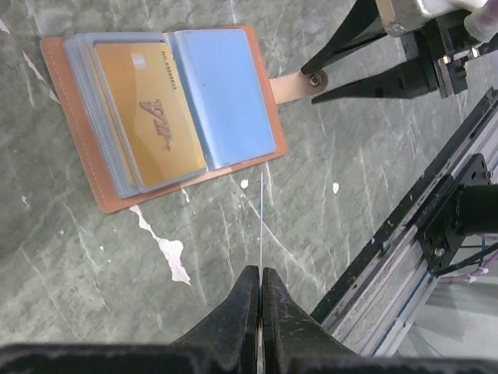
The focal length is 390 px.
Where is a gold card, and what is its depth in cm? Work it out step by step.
Position in the image: (140, 70)
Edge pixels: (130, 42), (178, 179)
Size in pixels = √((178 - 130)² + (179 - 42)²) = 145 px
Physical size ≈ 8.8 cm
Depth = focal length × physical size / size in pixels = 390 × 8.8 / 145 = 23.7 cm
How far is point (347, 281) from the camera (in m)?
0.388
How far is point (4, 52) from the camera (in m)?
0.211
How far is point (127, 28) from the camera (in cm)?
25.4
